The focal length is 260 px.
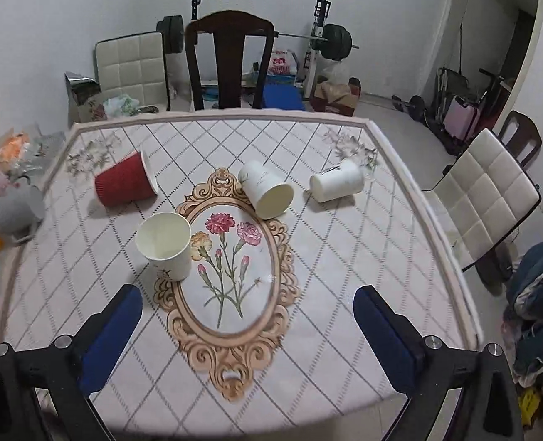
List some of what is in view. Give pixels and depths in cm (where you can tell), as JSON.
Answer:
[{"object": "red ribbed cup", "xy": [124, 185], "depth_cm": 37.7}, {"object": "white paper cup", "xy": [165, 245], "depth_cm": 31.1}, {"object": "white padded chair", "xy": [486, 197]}, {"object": "dark wooden chair", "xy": [230, 60], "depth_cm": 103.8}]

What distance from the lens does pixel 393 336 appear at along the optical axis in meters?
0.082

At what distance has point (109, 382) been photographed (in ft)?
0.801

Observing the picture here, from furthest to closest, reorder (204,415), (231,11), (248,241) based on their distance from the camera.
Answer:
(231,11) > (248,241) > (204,415)

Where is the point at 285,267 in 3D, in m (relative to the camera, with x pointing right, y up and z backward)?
(0.022, -0.074, -0.395)

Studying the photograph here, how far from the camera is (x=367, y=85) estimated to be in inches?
93.76

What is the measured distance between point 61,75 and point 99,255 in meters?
0.962

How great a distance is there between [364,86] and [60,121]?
8.892 ft

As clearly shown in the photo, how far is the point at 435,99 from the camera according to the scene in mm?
2318

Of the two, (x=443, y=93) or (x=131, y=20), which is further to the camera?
(x=443, y=93)

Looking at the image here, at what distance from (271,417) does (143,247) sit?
0.277 m

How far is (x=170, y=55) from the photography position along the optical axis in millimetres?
1678

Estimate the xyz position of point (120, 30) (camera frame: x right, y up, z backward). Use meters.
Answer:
(-0.979, 1.282, -1.143)

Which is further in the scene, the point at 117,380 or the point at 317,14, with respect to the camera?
the point at 317,14

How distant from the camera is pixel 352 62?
2132mm

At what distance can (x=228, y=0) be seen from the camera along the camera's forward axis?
1.475 metres

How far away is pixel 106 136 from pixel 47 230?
29.7 cm

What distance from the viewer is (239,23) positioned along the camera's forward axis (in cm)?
91.8
